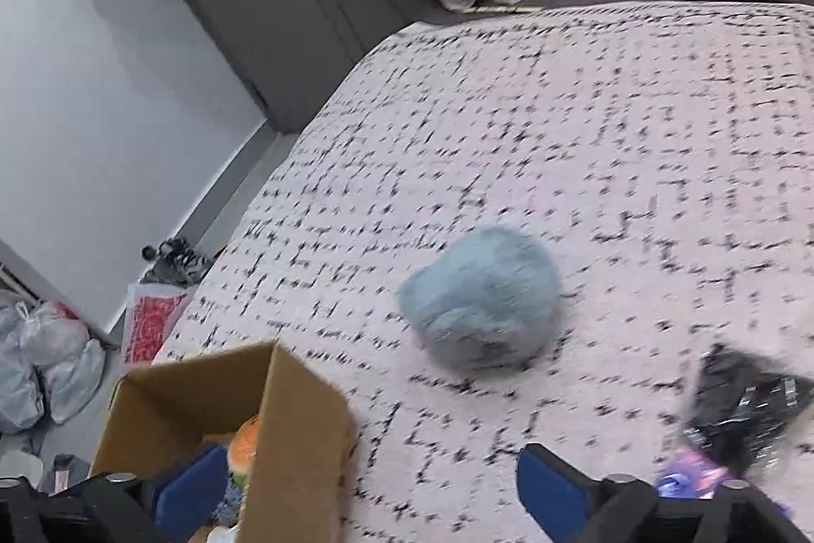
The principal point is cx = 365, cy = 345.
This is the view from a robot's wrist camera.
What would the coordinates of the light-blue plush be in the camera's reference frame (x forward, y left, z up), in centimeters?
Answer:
29.1, -6.3, 0.7
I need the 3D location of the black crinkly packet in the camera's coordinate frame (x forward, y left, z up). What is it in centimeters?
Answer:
21.0, -18.2, -3.9
